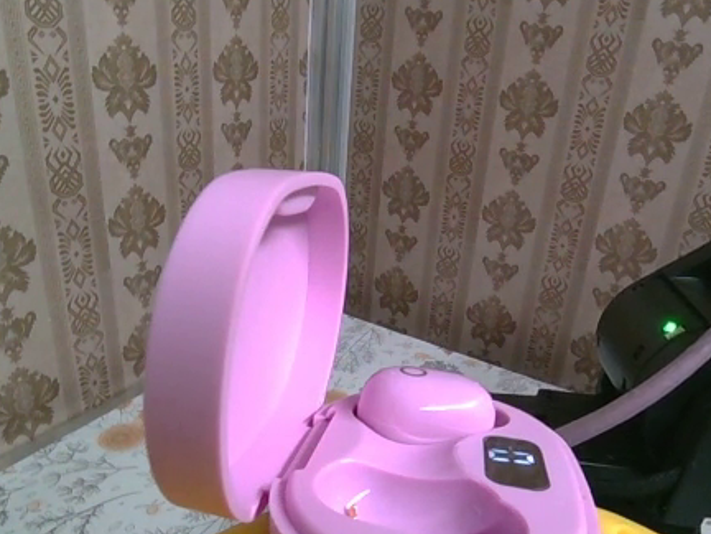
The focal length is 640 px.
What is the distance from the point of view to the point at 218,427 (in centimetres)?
6.7

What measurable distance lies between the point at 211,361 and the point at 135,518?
1.628 feet

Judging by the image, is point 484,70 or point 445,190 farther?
point 445,190

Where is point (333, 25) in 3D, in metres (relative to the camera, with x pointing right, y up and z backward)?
(-0.025, 0.287, -0.795)

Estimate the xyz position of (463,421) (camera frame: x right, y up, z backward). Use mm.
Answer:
(16, -22, -91)

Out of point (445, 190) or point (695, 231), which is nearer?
point (695, 231)

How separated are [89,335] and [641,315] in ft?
1.788

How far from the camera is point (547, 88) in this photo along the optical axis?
695mm

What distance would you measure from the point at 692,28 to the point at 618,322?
48.7cm

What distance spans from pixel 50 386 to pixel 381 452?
60.8 cm

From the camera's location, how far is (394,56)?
78.6 cm

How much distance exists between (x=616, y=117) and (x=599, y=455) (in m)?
0.523

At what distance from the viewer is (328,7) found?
0.789 meters

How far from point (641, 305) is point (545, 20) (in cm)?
52.0

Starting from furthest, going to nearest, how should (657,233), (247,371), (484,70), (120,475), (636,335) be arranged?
(484,70)
(657,233)
(120,475)
(636,335)
(247,371)

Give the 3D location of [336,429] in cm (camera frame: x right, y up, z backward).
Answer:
(-0.3, -2.4, -9.3)

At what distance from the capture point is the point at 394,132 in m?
0.815

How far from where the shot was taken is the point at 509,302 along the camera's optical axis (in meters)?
0.789

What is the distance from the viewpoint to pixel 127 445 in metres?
0.584

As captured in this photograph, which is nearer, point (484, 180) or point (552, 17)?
point (552, 17)

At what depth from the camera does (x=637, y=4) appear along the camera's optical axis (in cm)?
62.7

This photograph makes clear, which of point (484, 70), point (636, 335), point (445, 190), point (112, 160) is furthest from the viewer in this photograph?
point (445, 190)

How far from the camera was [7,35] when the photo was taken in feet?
1.692
